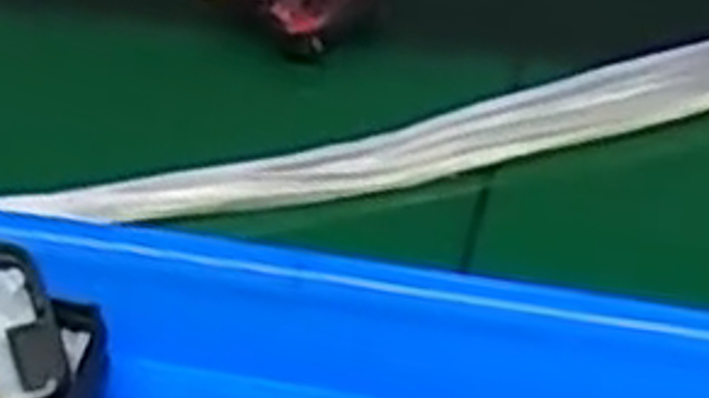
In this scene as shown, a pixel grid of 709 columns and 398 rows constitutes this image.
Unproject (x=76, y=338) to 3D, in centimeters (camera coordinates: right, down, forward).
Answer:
(-6.2, 3.1, 35.4)

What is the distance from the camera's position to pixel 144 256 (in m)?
0.36

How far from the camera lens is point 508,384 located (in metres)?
0.35

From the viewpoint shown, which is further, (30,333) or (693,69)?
(693,69)

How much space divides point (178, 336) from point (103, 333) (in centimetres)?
1.7

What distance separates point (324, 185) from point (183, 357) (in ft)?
0.24

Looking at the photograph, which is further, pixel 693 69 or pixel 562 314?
pixel 693 69

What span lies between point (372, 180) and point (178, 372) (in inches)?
3.32

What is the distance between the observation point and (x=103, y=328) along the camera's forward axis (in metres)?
0.36

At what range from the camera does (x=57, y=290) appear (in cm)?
35.8

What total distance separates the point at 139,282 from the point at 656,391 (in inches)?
4.59

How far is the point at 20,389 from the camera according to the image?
0.35 meters

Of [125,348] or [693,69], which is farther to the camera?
[693,69]

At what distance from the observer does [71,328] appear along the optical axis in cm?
35.4

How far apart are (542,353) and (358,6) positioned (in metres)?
0.14

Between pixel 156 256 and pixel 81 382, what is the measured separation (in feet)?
0.11

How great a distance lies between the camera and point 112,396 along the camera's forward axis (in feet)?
1.18

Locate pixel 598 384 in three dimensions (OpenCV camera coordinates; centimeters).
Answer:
(5.3, 4.0, 35.0)

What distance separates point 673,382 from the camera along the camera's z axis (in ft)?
1.14

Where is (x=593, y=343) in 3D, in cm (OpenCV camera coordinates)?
(5.2, 3.1, 35.1)

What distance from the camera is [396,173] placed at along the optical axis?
419 mm
